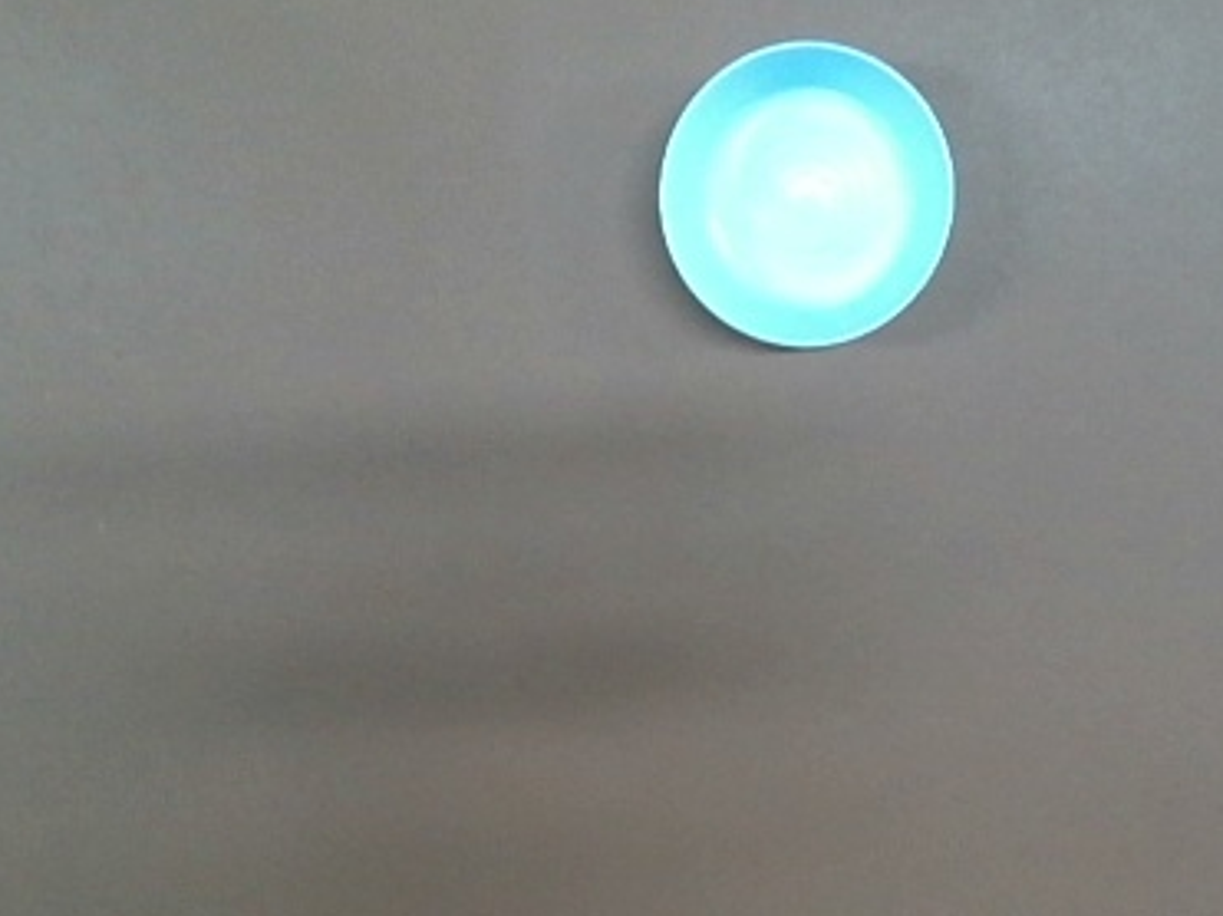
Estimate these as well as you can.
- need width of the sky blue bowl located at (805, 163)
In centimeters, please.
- 12 cm
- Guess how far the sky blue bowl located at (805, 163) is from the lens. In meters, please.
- 0.55 m
